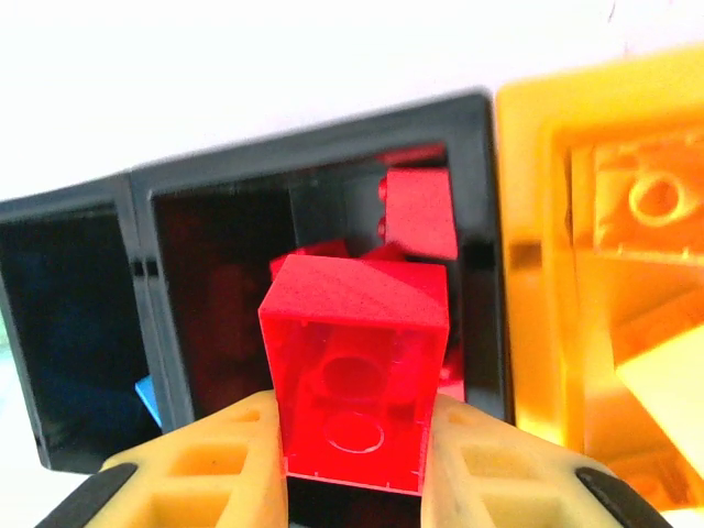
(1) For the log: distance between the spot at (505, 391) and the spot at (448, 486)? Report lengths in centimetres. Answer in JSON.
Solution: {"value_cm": 4.6}
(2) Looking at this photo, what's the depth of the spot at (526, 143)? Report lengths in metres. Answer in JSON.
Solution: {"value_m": 0.088}
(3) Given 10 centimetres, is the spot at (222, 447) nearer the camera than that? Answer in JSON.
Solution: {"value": true}
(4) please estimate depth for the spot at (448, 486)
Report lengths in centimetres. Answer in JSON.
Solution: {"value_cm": 6.0}
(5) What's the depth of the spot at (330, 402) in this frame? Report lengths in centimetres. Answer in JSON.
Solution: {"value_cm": 7.9}
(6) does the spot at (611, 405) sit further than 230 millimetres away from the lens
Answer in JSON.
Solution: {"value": false}
